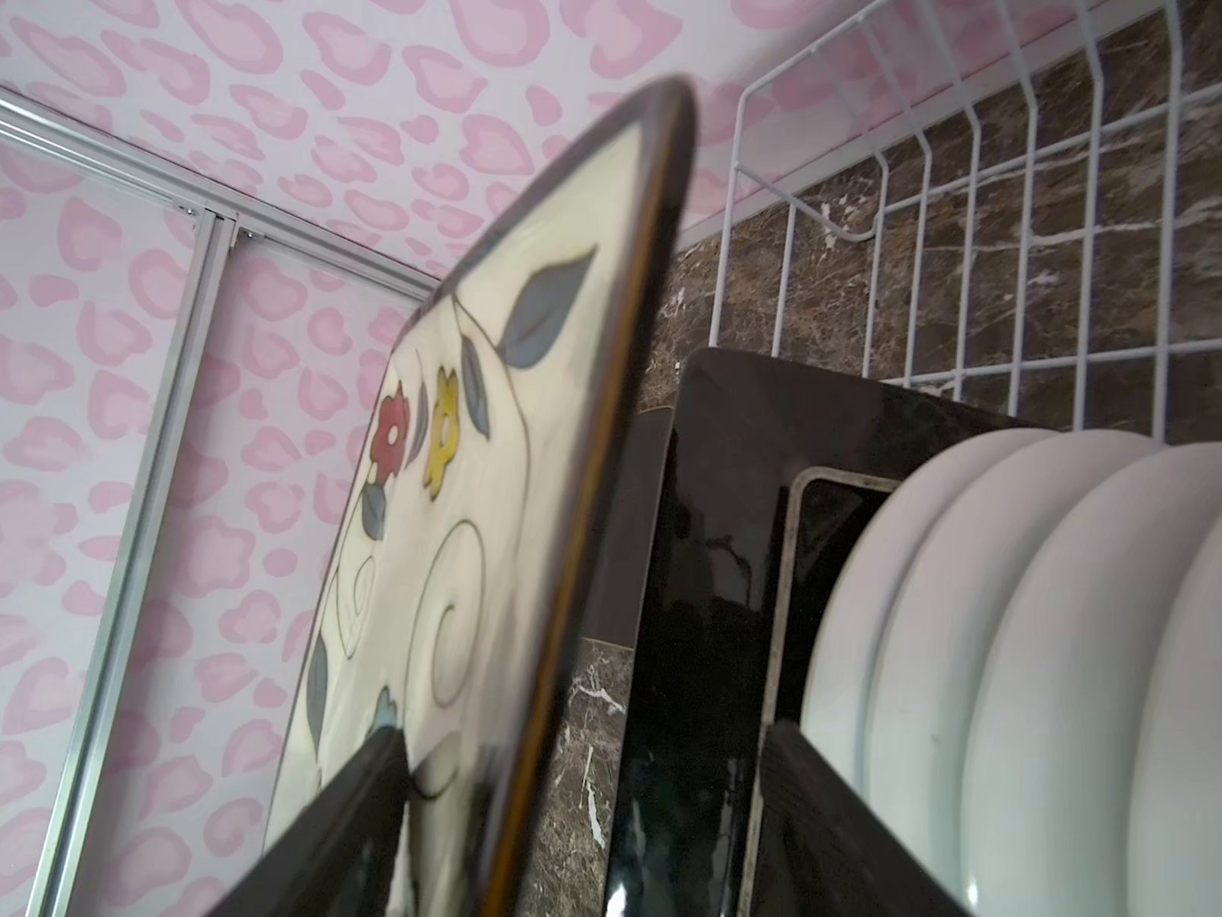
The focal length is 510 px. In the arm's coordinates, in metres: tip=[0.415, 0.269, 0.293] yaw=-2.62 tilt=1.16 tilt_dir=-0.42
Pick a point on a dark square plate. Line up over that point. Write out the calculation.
Dark square plate: pixel (710, 556)
Spot straight below the gripper: (836, 722)
Error right in the picture: about -0.018 m
Error up in the picture: about 0.044 m
Picture right, in the arm's axes = (cos(yaw), sin(yaw)) = (cos(-2.62), sin(-2.62)) = (-0.867, -0.498)
Picture up, in the arm's axes = (-sin(yaw), cos(yaw)) = (0.498, -0.867)
Move = error right * picture right + error up * picture up = -0.018 * (-0.867, -0.498) + 0.044 * (0.498, -0.867) = (0.038, -0.029) m
New position = tip + move = (0.415, 0.269) + (0.038, -0.029) = (0.453, 0.240) m
Length of the move = sqrt(0.038^2 + (-0.029)^2) = 0.048 m
Already lined up (within 0.02 m)? 0.048 >= 0.02, so no
